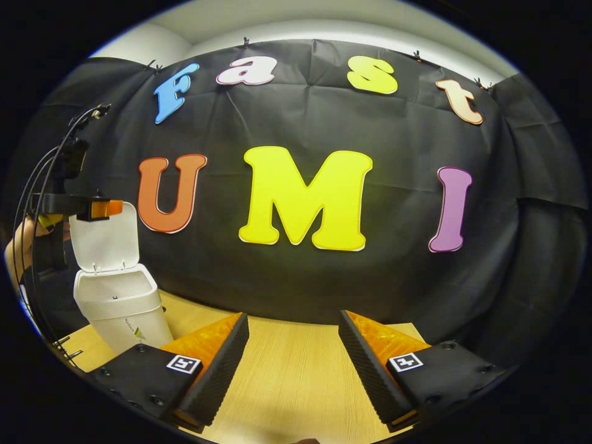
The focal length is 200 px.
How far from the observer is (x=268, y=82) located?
56.7 centimetres

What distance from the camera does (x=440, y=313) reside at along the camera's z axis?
606 mm

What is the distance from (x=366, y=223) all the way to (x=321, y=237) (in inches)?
5.97

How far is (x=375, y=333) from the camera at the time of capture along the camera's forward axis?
0.099m

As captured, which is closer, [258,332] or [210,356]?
[210,356]

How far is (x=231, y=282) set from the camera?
0.657m

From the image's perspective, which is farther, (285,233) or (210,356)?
(285,233)

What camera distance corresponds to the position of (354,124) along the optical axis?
1.875 ft

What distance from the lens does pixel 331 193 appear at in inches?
23.16

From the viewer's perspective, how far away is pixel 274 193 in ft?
1.971

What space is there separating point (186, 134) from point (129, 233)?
0.466m

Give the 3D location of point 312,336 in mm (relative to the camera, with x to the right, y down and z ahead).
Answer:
(60, 479, 607)

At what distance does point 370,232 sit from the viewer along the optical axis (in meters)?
0.590

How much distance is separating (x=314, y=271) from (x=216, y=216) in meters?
0.389

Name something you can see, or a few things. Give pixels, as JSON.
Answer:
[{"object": "bin", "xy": [117, 302]}, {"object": "bare desktop", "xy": [287, 394]}]

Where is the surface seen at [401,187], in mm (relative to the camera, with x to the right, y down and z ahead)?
(340, -131, 561)

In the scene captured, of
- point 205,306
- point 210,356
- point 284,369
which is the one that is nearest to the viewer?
point 210,356

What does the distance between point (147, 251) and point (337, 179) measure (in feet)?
2.745
